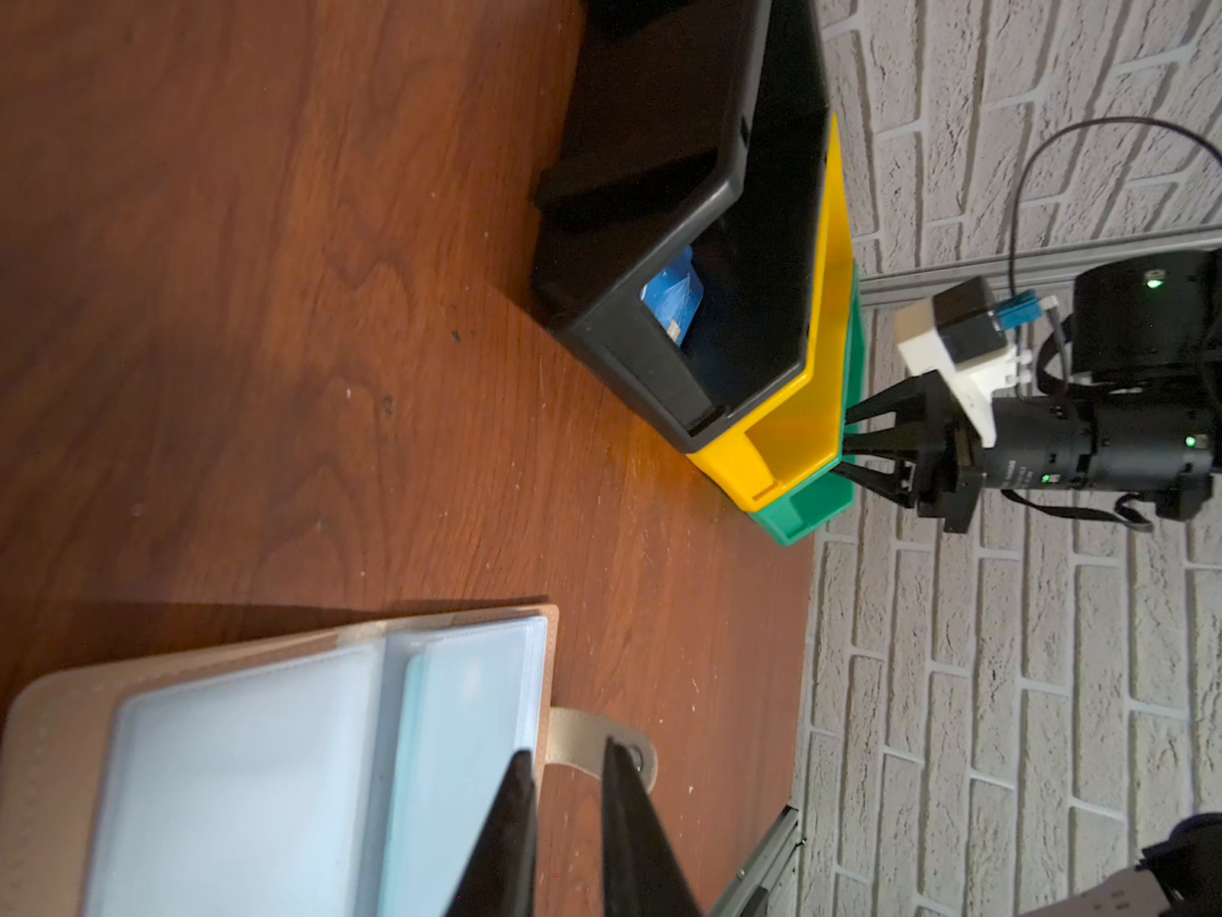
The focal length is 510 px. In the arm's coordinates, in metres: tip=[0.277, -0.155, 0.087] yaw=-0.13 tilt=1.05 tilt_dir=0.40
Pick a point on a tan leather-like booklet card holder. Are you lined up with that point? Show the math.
Tan leather-like booklet card holder: at (250, 753)
Going straight down, the gripper lands at: (344, 669)
Gap right in the picture ≈ -0.024 m
Gap up in the picture ≈ -0.011 m
Picture right, in the arm's axes = (cos(yaw), sin(yaw)) = (cos(-0.13), sin(-0.13)) = (0.992, -0.130)
Picture up, in the arm's axes = (-sin(yaw), cos(yaw)) = (0.130, 0.992)
Move = gap right × picture right + gap up × picture up = -0.024 × (0.992, -0.130) + (-0.011) × (0.130, 0.992) = (-0.025, -0.008) m
Target = tip + move = (0.277, -0.155) + (-0.025, -0.008) = (0.252, -0.163) m
Length of the move = √((-0.025)² + (-0.008)²) = 0.026 m
Lined up (within 0.02 m)? 0.026 ≥ 0.02, so no
